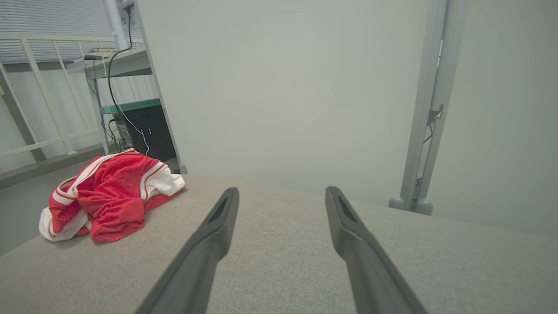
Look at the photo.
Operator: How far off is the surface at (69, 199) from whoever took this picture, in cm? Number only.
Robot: 32.4
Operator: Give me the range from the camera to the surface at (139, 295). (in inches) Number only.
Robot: 9.4
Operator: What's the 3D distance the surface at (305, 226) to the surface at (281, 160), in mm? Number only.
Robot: 456
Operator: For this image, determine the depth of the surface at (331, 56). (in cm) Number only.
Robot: 56.2
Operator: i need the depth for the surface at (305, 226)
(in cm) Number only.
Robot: 32.7
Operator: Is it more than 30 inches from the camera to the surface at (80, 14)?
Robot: yes
